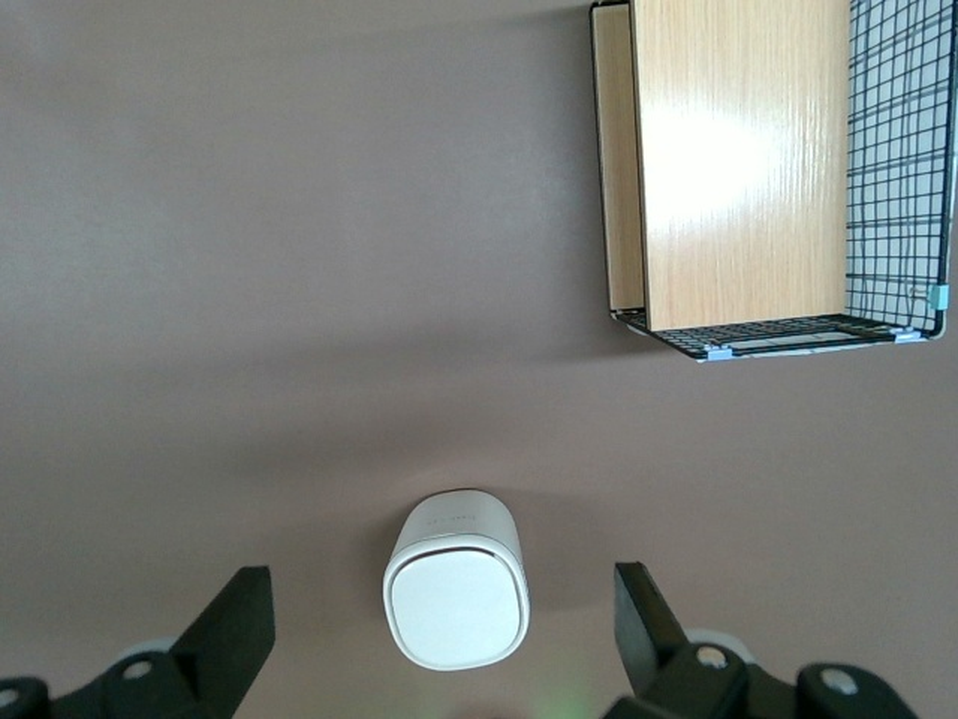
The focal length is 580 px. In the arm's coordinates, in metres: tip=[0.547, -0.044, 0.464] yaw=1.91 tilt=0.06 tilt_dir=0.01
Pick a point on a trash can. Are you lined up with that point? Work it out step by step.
Trash can: at (458, 596)
Spot straight below the gripper: (487, 327)
Offset right in the image ≈ -0.029 m
Offset up in the image ≈ -0.234 m
Image right, in the arm's axes = (cos(yaw), sin(yaw)) = (cos(1.91), sin(1.91)) = (-0.333, 0.943)
Image up, in the arm's axes = (-sin(yaw), cos(yaw)) = (-0.943, -0.333)
Move = offset right × image right + offset up × image up = -0.029 × (-0.333, 0.943) + (-0.234) × (-0.943, -0.333) = (0.230, 0.051) m
Goal = tip + move = (0.547, -0.044) + (0.230, 0.051) = (0.777, 0.007) m
Distance to move = √(0.230² + 0.051²) = 0.236 m
Lined up (within 0.02 m)? 0.236 ≥ 0.02, so no
